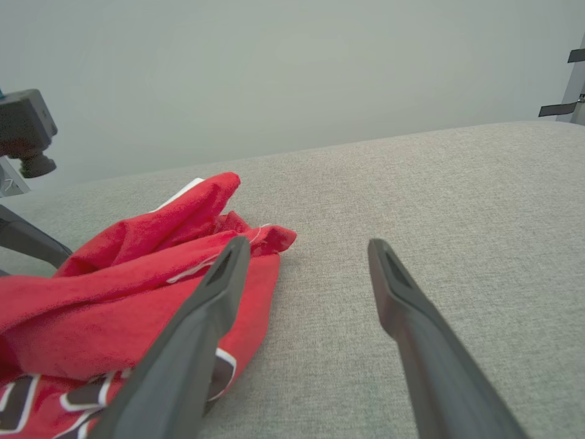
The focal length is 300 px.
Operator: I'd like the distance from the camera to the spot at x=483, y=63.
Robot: 493 mm.
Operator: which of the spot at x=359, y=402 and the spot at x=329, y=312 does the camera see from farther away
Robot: The spot at x=329, y=312.
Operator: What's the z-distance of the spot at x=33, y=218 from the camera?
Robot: 341 mm.
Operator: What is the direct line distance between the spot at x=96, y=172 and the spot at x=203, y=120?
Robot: 306 mm.
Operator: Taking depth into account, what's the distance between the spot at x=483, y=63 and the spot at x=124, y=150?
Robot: 716 mm.
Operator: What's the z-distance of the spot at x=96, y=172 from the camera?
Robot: 687 mm.
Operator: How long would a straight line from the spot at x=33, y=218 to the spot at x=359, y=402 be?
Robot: 396 mm.
